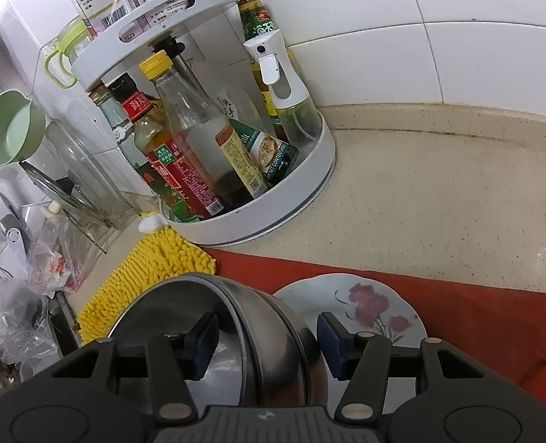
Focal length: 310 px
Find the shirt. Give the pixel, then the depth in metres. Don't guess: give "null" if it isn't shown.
null

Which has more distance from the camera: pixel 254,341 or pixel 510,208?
Pixel 510,208.

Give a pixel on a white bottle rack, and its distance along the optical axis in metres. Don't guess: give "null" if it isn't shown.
264,217, 0.39 m

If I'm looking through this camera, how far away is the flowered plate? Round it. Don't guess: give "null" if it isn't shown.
Approx. 0.24 m.

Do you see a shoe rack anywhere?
No.

